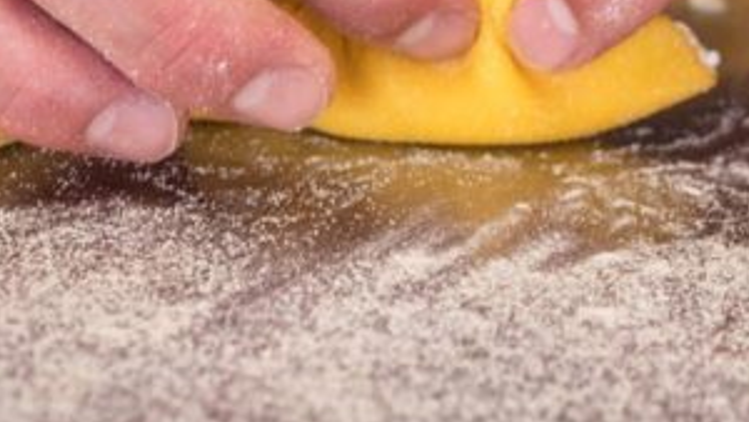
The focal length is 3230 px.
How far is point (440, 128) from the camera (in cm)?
54.3
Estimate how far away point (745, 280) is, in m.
0.502
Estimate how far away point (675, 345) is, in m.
0.478
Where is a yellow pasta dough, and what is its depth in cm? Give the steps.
Location: (505, 83)
Opposite edges: (335, 93), (710, 73)
Apparent size = sqrt((710 - 335)^2 + (93 - 73)^2) = 376 px
Actual size ≈ 6.3 cm
Depth = focal length * actual size / apparent size = 3230 * 6.3 / 376 = 54.1 cm
